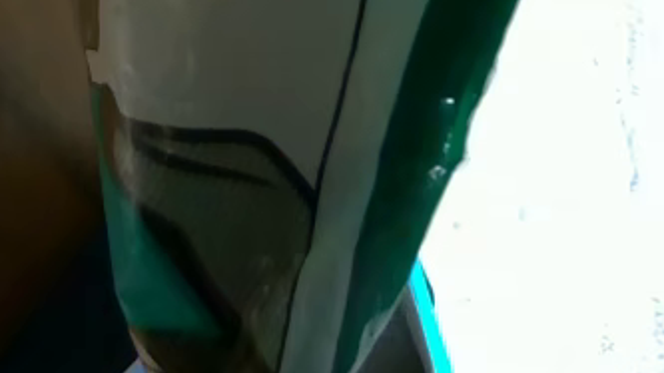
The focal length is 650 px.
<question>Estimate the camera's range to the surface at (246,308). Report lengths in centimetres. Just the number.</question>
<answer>6.4</answer>
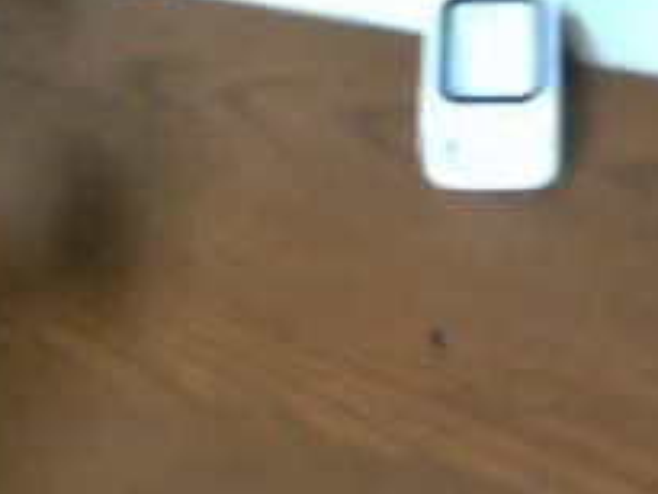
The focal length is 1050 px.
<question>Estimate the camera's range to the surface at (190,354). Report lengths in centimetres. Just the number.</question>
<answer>68.1</answer>
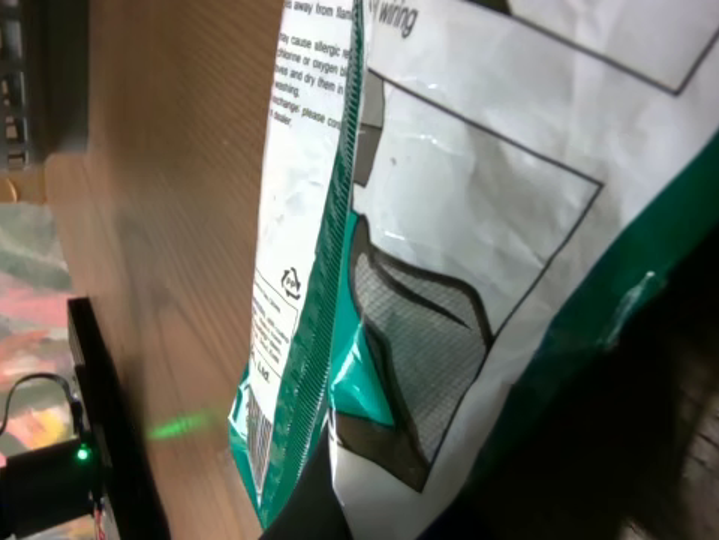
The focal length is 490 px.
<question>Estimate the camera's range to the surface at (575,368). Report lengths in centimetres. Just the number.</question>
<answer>6.5</answer>
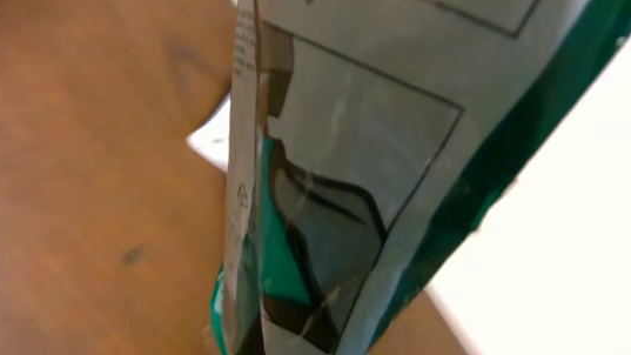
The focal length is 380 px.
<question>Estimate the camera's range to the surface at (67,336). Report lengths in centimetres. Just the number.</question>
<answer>30.0</answer>
